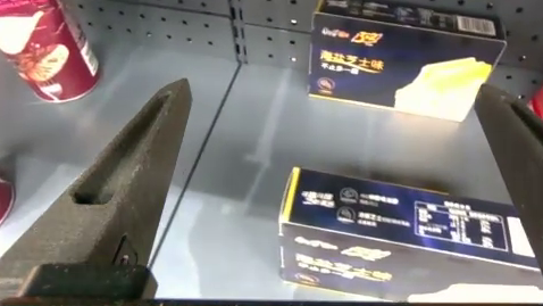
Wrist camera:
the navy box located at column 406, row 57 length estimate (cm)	15.6
